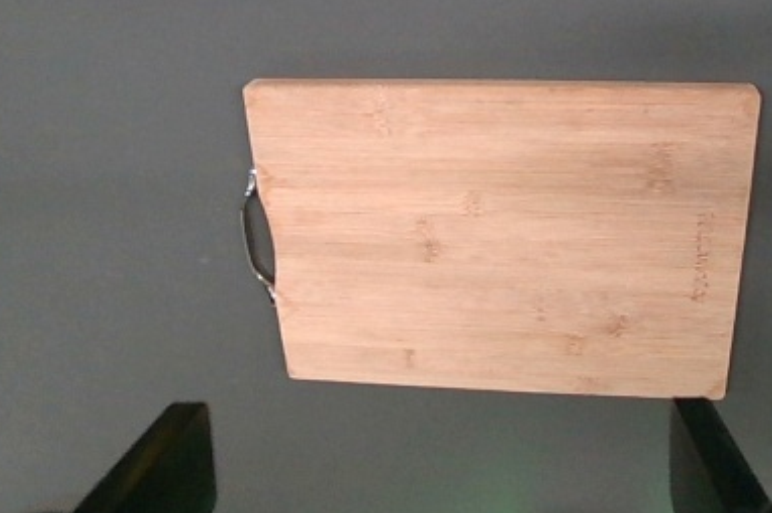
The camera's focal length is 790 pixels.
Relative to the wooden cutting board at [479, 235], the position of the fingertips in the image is lower.
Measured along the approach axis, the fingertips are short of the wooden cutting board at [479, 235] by 0.37 m.
